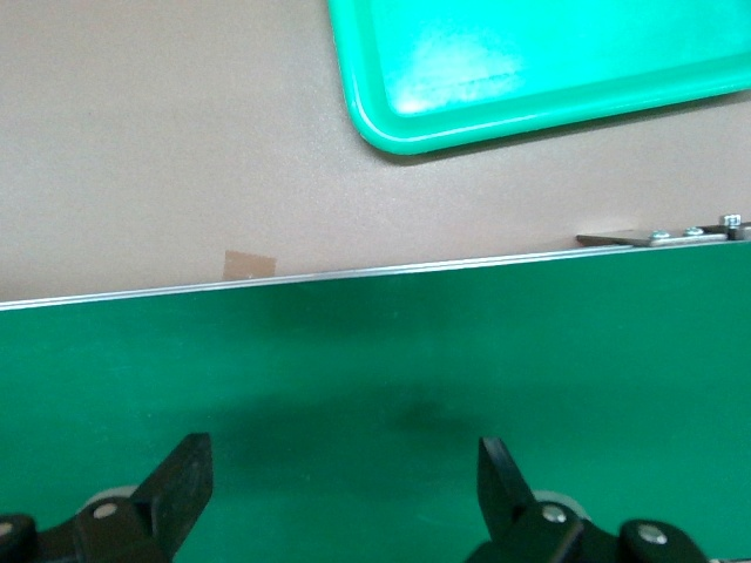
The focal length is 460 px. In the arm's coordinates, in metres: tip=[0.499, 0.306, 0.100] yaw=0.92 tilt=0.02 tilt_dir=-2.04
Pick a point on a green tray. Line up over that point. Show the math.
Green tray: at (441, 73)
Spot straight below the gripper: (355, 408)
Error right in the picture ≈ 0.046 m
Error up in the picture ≈ 0.162 m
Picture right, in the arm's axes = (cos(yaw), sin(yaw)) = (cos(0.92), sin(0.92)) = (0.606, 0.796)
Picture up, in the arm's axes = (-sin(yaw), cos(yaw)) = (-0.796, 0.606)
Move = error right × picture right + error up × picture up = 0.046 × (0.606, 0.796) + 0.162 × (-0.796, 0.606) = (-0.101, 0.135) m
Target = tip + move = (0.499, 0.306) + (-0.101, 0.135) = (0.398, 0.441) m
Length of the move = √((-0.101)² + 0.135²) = 0.169 m
Lined up before the move (within 0.02 m)? 0.169 ≥ 0.02, so no
